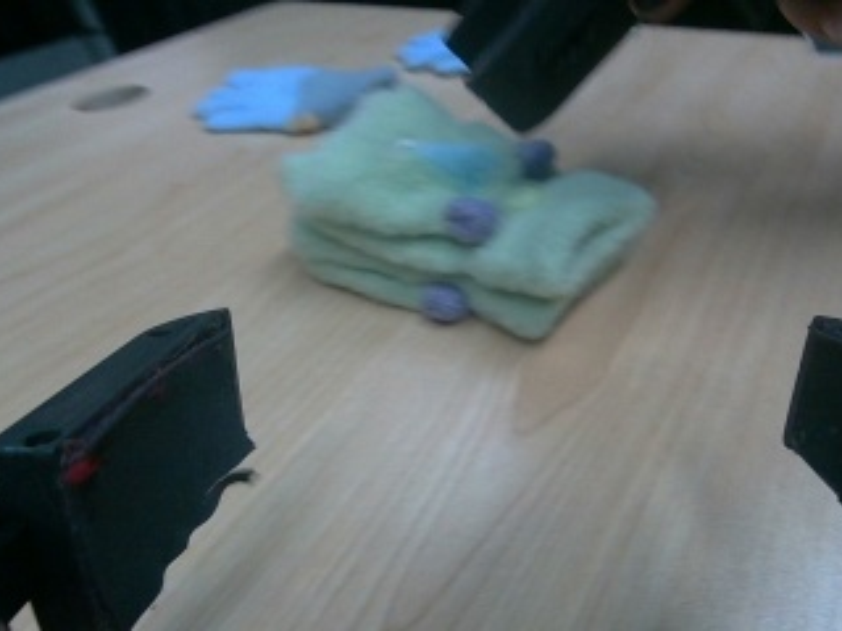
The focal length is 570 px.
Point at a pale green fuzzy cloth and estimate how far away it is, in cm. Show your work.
Position in the image: (409, 159)
Endpoints: (416, 307), (493, 129)
Span in the image = sqrt((493 - 416)^2 + (307 - 129)^2) = 194 px
Actual span ≈ 6.8 cm
Distance = focal length * actual span / span in the image = 570 * 6.8 / 194 = 20.0 cm
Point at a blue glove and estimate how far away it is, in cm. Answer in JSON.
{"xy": [290, 98], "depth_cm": 34.0}
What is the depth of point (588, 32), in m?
0.147
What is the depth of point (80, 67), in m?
1.501
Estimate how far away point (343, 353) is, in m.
0.187
